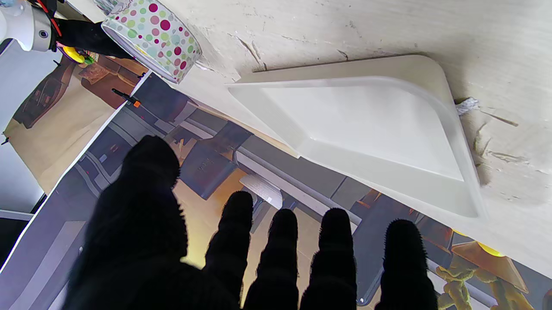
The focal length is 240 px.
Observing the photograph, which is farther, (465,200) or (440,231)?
(440,231)

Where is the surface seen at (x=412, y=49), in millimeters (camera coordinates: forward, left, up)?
(159, -99, 75)

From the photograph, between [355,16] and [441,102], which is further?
[355,16]

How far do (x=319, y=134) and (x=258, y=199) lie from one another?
0.938 ft

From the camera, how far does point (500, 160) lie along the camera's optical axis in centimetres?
20.3

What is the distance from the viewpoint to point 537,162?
7.01 inches

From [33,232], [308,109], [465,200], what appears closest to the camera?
[465,200]

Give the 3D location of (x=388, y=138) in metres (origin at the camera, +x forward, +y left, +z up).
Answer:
(0.279, -0.144, 0.025)

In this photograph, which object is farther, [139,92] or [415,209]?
[139,92]

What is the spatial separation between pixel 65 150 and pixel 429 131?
288.0 cm

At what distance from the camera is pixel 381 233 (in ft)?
1.594

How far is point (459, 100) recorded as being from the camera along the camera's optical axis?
171 millimetres

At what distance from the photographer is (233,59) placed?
0.368 metres

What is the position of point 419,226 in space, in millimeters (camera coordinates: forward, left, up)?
(474, -310, -136)

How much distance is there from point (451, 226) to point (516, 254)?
9.3 centimetres

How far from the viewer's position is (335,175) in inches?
22.75

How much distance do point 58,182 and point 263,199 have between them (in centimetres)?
102.1

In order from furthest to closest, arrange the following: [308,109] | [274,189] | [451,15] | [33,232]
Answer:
[33,232]
[274,189]
[308,109]
[451,15]

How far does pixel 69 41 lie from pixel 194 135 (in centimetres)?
42.3

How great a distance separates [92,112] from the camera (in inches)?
91.99

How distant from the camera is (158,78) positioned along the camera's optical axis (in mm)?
1076

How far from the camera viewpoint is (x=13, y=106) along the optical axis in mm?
2656

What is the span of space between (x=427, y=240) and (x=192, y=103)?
849 millimetres
